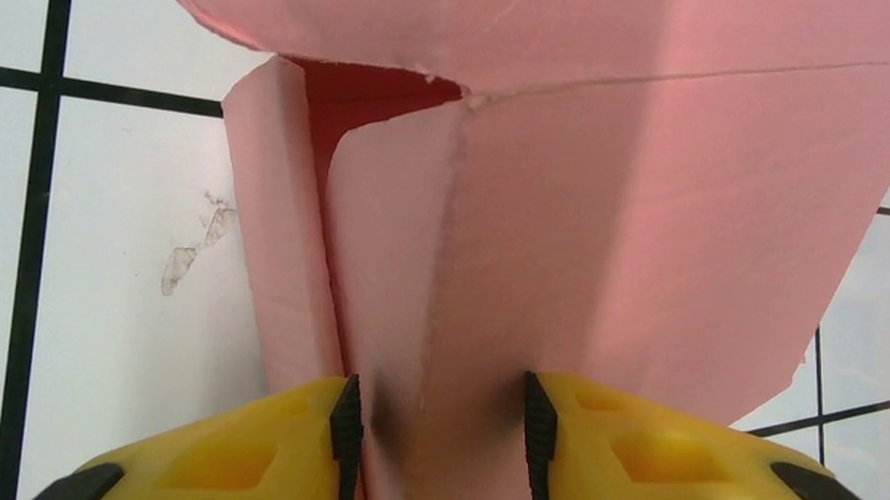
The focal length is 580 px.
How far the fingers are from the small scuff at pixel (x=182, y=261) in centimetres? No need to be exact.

7

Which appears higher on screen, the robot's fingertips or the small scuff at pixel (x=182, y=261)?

the small scuff at pixel (x=182, y=261)

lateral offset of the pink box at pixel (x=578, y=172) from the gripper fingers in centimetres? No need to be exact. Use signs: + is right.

2

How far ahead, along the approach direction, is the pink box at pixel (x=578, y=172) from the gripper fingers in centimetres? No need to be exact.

1

